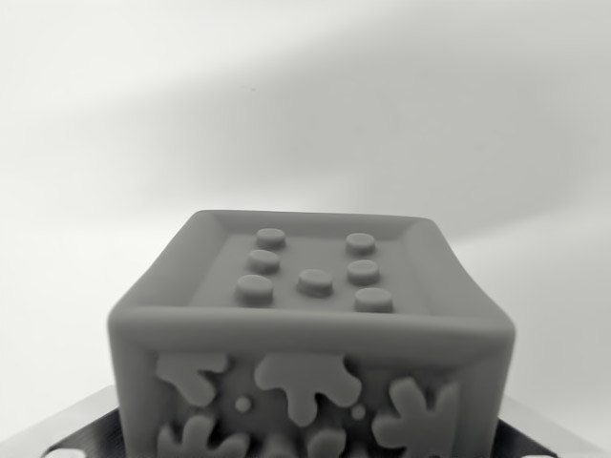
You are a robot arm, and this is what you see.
If I'm looking through this camera, how far away is the point at (276, 92)? 18.4 cm
Now find how far the point at (583, 351) is from the point at (406, 102). 13.5 cm
From the camera, how far is the point at (583, 351)? 21.3 cm
